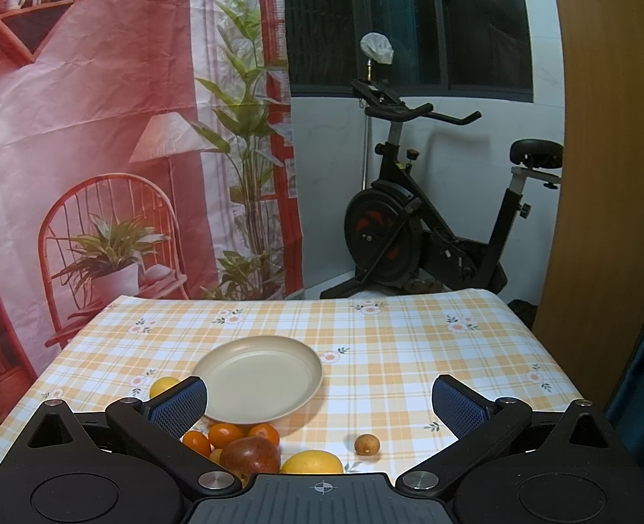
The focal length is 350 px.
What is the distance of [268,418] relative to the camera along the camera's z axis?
41.3 centimetres

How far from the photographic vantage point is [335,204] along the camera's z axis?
1829mm

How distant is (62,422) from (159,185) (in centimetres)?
90.4

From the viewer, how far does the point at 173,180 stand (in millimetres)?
883

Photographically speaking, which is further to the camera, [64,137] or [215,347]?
[64,137]

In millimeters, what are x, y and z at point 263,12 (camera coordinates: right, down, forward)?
(-193, -857, 944)

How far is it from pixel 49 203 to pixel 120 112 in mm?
282

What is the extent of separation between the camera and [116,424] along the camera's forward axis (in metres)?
0.068

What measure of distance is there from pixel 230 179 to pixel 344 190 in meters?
0.903

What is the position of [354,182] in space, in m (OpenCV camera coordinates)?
(0.173, -0.436, 1.854)

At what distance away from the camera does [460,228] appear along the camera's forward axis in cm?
156.9

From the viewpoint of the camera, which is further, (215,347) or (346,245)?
(346,245)

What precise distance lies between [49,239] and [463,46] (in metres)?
1.816

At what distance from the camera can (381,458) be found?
0.346 meters

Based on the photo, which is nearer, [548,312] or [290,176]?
[548,312]

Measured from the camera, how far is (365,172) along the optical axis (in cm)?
186.0

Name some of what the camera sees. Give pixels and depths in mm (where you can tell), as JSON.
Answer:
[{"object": "bare plate", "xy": [261, 377], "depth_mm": 490}, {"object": "exercise bike", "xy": [428, 232]}]

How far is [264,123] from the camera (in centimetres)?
108.3
